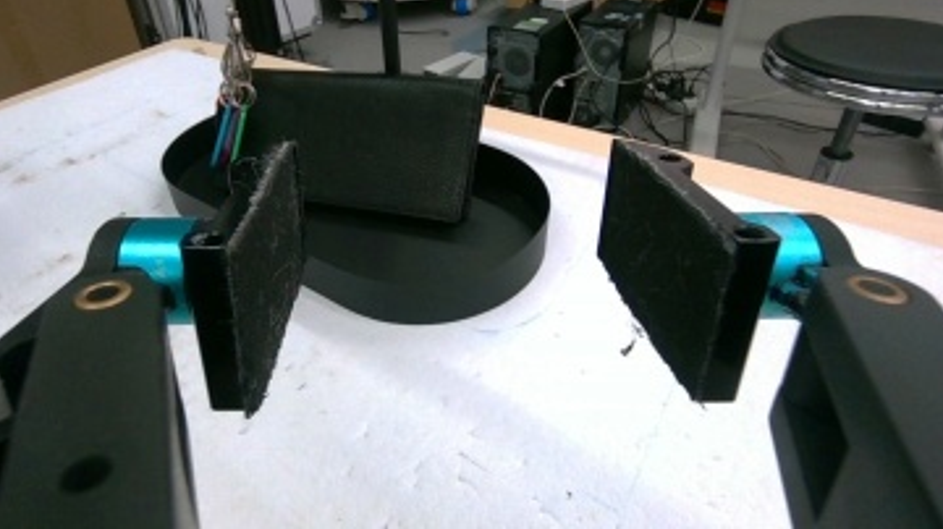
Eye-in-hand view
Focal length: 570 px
In reality, the wallet seen at (x=383, y=129) is 9.2cm wide.
The photo places the wallet seen at (x=383, y=129) at a depth of 37.7cm.
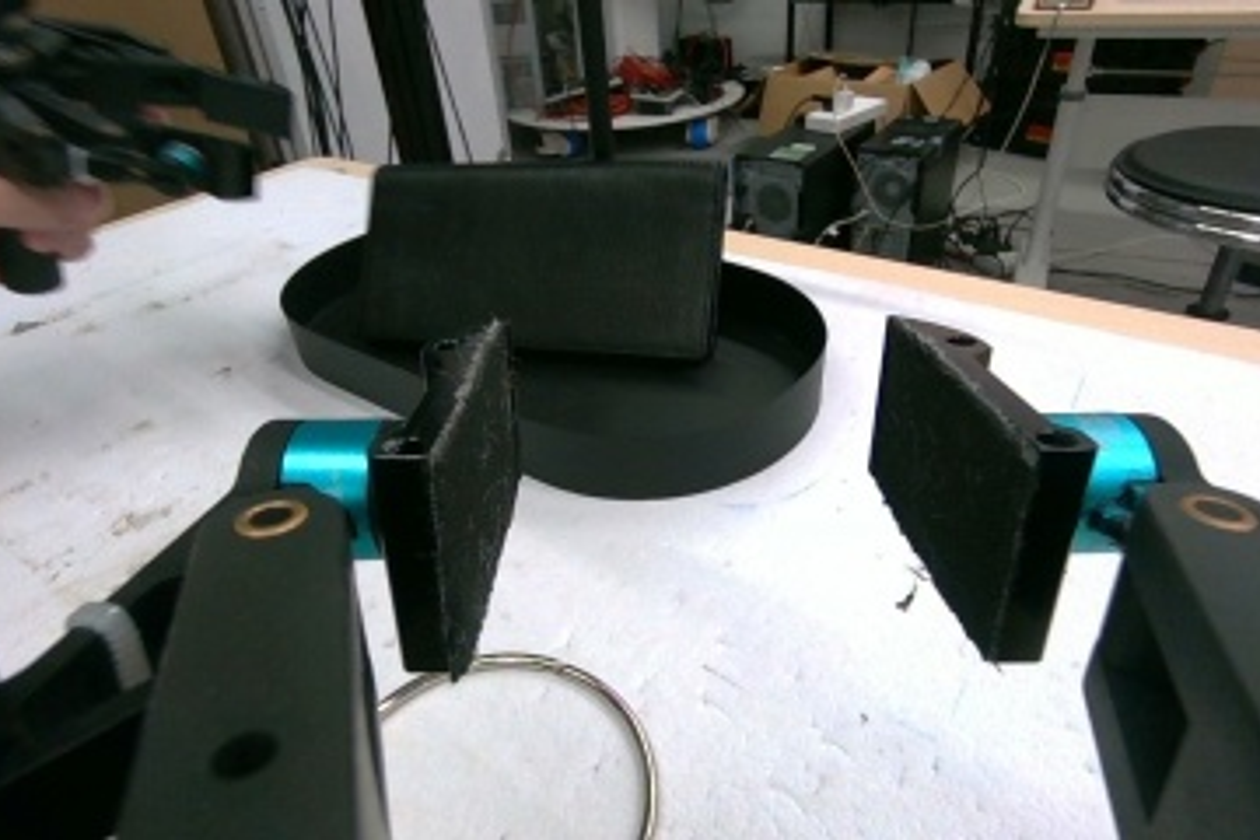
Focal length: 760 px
The photo places the wallet at a depth of 36.2cm.
